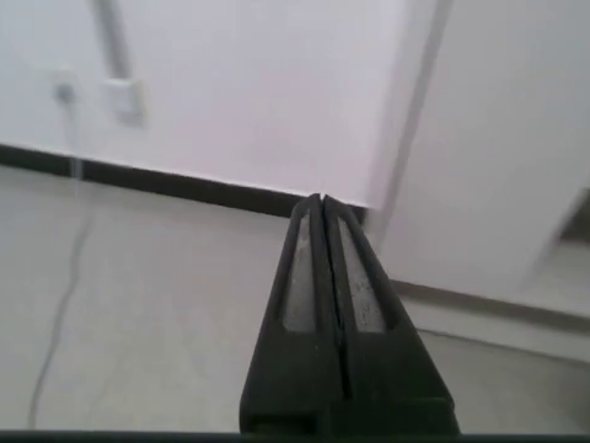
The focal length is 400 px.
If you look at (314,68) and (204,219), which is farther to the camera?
(204,219)

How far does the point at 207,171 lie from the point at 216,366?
0.44 meters

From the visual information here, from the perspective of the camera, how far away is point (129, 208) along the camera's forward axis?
3.049 feet

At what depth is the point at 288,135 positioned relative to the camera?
823 millimetres

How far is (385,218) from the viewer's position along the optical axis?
23.18 inches

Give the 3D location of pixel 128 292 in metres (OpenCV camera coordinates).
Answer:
(-0.336, 0.142, 0.789)

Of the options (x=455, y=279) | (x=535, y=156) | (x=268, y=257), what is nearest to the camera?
(x=535, y=156)

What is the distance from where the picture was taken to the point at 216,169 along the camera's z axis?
0.91 m

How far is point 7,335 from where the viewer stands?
2.360 feet

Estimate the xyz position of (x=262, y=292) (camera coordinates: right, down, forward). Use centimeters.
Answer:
(-6.7, 14.0, 78.8)

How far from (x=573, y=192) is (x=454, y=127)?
0.19m

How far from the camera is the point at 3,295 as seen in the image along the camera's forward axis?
2.539 ft

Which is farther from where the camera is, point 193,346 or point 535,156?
point 193,346

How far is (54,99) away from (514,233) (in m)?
0.94

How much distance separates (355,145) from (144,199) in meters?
0.51

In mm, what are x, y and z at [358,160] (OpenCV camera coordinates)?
(127, -125, 829)

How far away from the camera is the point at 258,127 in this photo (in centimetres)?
82.4

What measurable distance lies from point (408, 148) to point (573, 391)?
1.840 feet

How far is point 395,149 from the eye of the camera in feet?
1.68

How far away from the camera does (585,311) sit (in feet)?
2.16

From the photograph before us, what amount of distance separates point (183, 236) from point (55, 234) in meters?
0.29

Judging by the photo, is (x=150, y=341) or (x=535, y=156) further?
(x=150, y=341)

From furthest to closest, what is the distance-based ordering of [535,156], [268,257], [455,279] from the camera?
[268,257] → [455,279] → [535,156]
